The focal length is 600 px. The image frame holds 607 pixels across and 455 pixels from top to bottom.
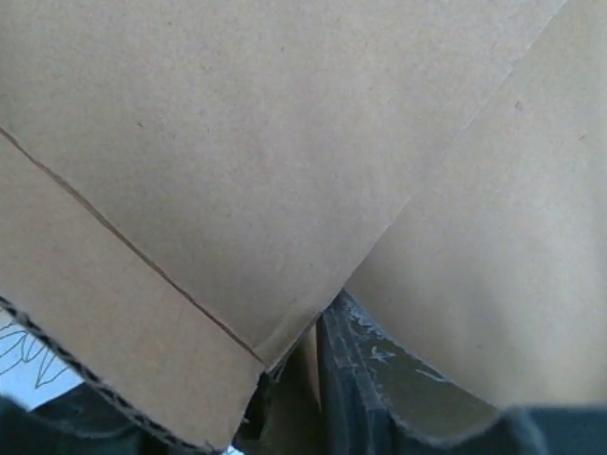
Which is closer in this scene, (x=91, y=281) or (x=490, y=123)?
(x=91, y=281)

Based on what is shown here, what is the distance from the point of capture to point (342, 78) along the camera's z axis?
0.420ft

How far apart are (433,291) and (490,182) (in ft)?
0.152

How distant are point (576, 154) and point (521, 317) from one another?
6.9 cm

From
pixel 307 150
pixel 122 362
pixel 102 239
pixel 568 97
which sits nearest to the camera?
pixel 122 362

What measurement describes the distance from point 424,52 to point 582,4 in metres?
0.140

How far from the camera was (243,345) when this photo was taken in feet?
0.383

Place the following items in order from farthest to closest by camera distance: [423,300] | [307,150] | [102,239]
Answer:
[423,300] > [307,150] > [102,239]

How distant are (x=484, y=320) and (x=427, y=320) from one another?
2.6 centimetres

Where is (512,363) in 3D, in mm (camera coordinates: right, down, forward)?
(79, 51, 228)

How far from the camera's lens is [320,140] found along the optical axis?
4.94 inches

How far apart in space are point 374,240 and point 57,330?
0.072 metres

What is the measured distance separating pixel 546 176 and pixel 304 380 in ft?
0.465

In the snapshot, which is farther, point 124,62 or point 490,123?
point 490,123

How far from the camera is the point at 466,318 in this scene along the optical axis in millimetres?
217

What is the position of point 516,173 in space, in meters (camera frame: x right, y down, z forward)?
(0.080, -0.020, 0.226)

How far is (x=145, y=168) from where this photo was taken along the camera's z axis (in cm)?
11.0

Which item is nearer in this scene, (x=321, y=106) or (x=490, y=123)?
(x=321, y=106)

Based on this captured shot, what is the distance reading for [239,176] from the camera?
117 mm

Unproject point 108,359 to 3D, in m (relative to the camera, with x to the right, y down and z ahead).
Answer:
(-0.026, 0.018, 0.079)

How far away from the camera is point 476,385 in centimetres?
22.0

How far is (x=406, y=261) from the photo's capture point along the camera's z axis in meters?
0.204

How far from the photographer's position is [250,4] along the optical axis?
4.72 inches
